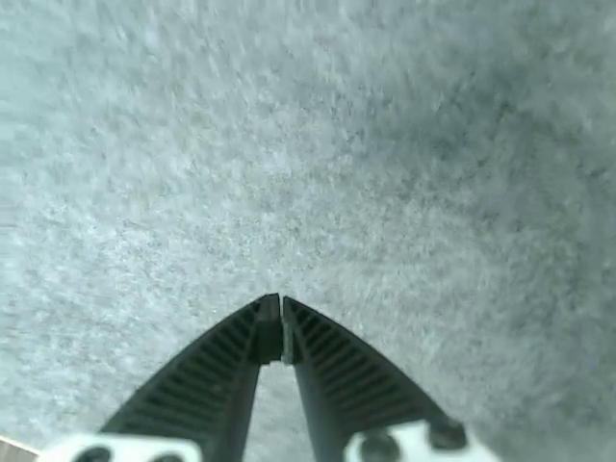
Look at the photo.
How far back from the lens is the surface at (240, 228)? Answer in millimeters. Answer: 223
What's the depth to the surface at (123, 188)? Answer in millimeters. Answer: 219
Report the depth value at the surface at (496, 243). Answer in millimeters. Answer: 223
